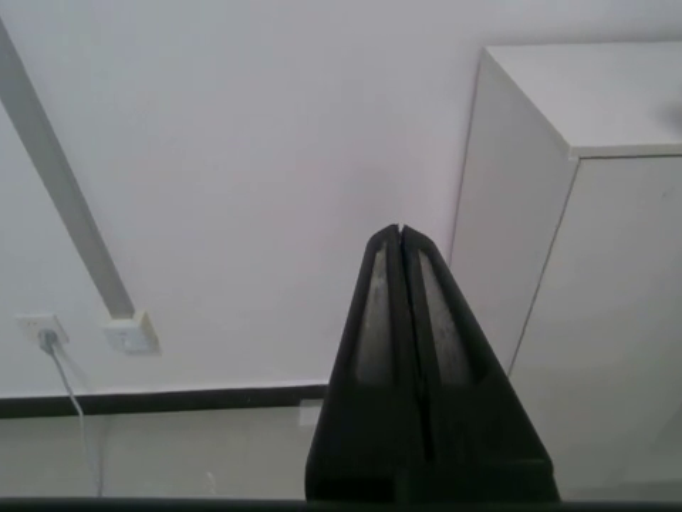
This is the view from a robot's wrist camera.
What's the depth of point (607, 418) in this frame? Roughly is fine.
Approx. 60 cm
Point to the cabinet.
(620, 226)
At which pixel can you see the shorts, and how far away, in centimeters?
I'd need a view that shows the shorts, and this one doesn't.
